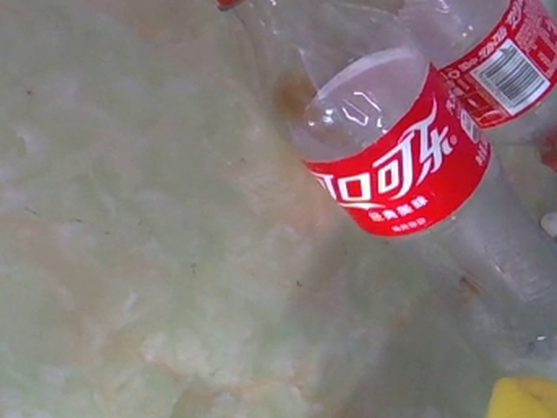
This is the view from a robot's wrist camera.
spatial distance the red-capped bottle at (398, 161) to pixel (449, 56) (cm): 6.1
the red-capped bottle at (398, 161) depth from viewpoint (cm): 23.4
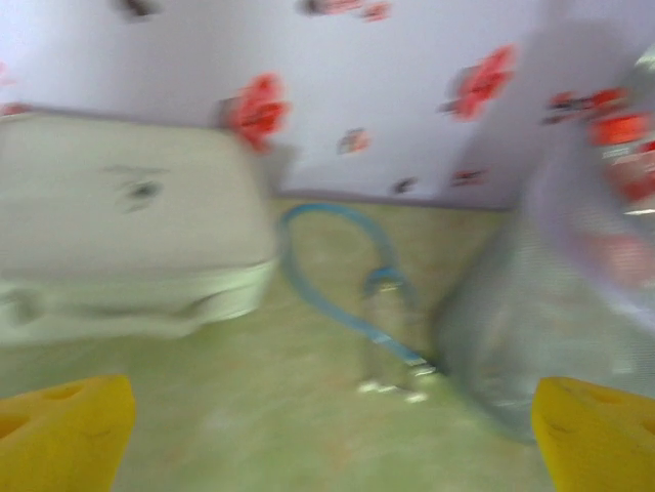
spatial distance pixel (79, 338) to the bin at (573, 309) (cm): 43.5
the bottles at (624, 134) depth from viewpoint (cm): 28.8
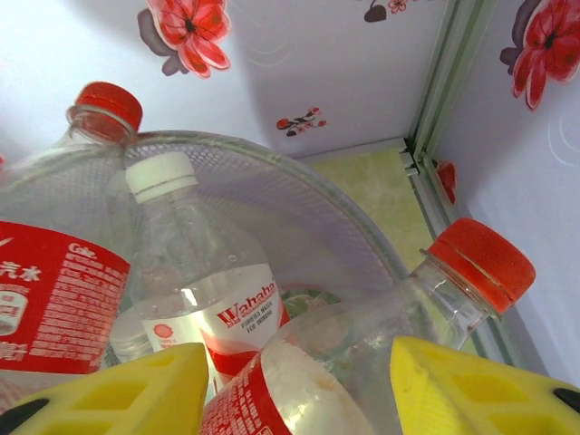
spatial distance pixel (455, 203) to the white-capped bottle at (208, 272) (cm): 44.5
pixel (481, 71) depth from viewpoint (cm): 38.4
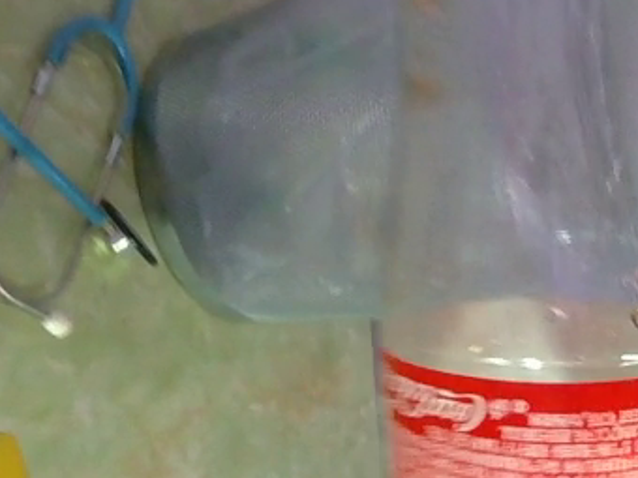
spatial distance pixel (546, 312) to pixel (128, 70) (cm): 38.5
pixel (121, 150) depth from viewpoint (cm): 44.0
